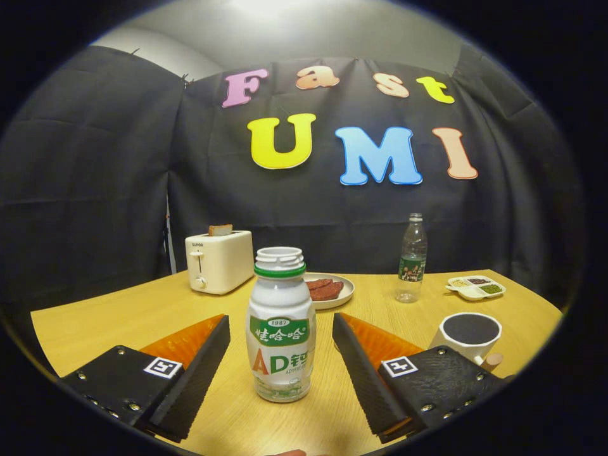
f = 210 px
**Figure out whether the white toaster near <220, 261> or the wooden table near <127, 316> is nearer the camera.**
wooden table

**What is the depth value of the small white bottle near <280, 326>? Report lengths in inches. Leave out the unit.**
4.8

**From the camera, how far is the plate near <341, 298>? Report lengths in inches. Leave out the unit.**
15.3

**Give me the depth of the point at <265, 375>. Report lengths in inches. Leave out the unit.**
4.8

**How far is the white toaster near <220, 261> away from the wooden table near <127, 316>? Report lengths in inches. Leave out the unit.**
10.3

